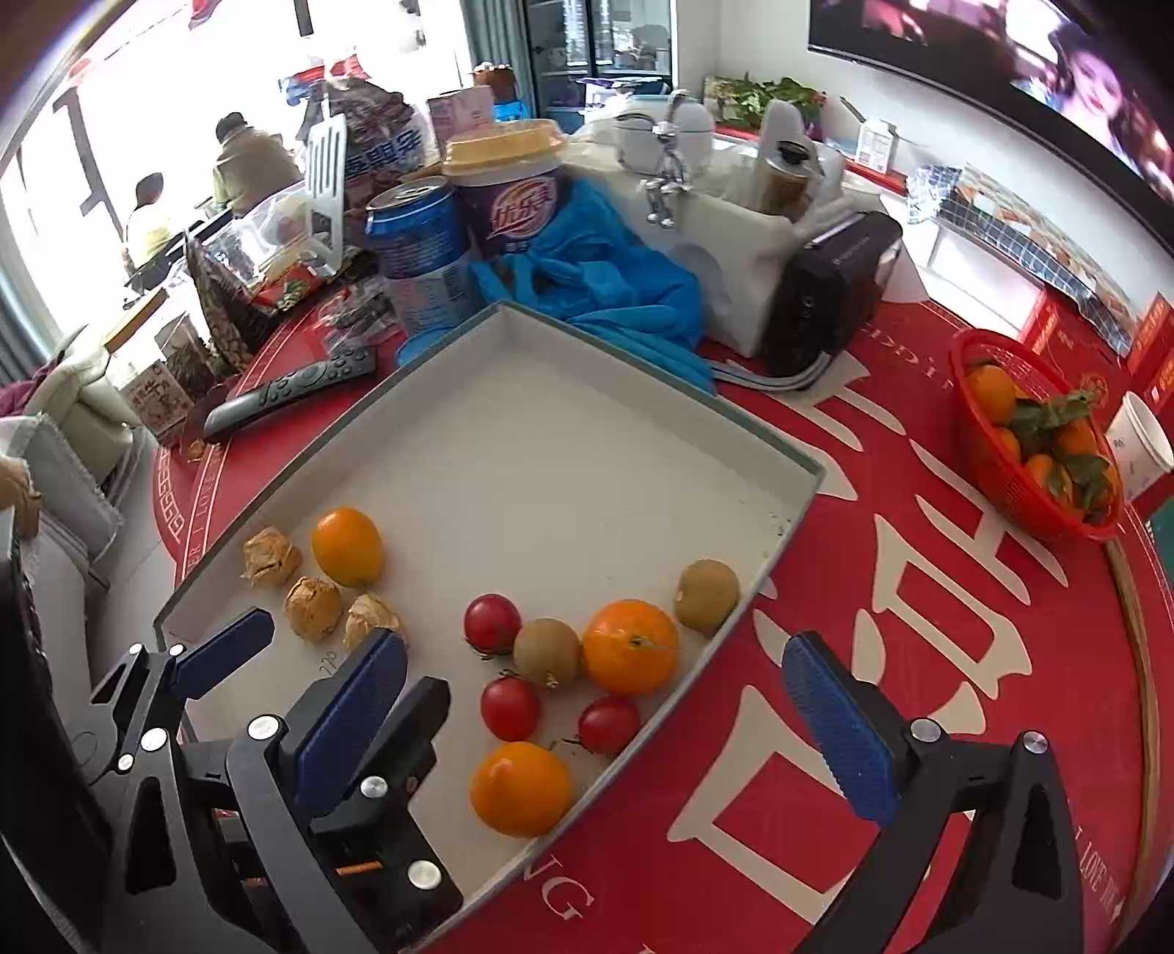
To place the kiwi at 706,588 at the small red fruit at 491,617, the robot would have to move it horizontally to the left in the image.
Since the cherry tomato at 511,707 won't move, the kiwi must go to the left in the image to meet it.
